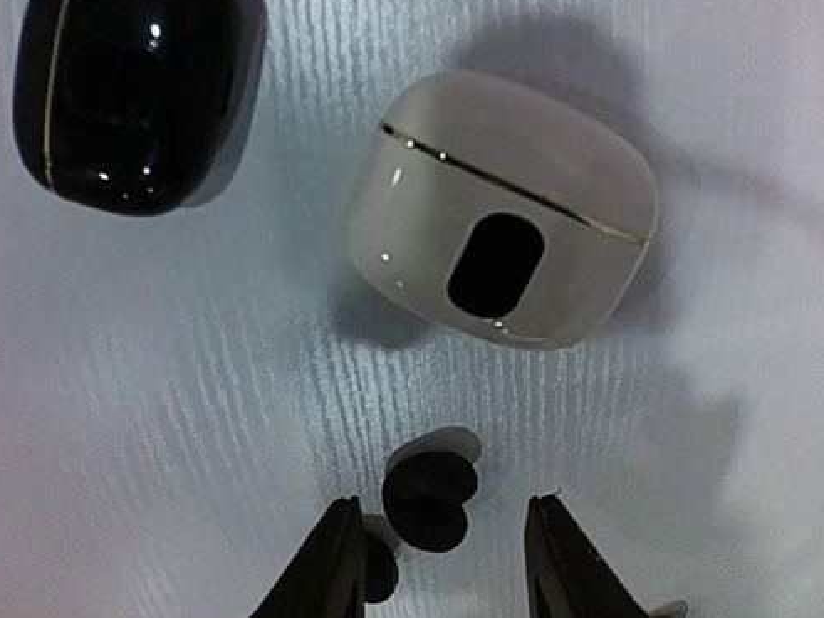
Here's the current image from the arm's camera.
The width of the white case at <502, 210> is 5.2 centimeters.
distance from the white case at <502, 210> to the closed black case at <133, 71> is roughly 6.7 centimeters
